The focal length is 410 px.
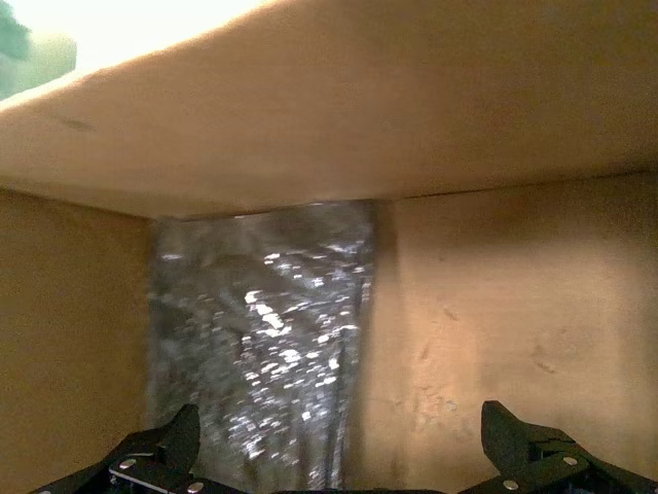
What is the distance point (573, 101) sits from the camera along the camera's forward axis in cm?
11.9

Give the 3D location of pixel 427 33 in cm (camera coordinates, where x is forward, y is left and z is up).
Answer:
(9.1, -2.3, 4.8)

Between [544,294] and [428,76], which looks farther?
[544,294]

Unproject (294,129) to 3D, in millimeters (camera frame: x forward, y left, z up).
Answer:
(143, 11, 41)

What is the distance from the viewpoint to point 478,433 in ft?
0.651

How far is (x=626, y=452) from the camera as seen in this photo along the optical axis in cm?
17.1

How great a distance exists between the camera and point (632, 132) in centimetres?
14.0

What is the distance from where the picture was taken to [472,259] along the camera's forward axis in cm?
21.1

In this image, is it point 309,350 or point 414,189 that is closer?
point 414,189

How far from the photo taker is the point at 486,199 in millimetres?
211

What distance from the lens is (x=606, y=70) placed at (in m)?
0.103

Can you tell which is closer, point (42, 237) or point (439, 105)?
point (439, 105)

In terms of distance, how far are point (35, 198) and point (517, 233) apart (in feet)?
0.864

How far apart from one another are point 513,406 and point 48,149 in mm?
237

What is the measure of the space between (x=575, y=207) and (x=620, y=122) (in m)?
0.067

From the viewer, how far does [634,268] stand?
178 millimetres

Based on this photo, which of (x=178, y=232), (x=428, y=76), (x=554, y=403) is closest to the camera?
(x=428, y=76)

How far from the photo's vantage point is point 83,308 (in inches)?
9.82

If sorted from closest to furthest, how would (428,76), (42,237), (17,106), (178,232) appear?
(428,76) → (17,106) → (42,237) → (178,232)

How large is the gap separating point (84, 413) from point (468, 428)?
226 millimetres

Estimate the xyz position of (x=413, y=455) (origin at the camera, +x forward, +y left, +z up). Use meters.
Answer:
(0.212, -0.046, -0.111)

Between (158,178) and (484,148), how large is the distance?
0.153 meters

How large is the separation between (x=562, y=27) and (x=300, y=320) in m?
0.203
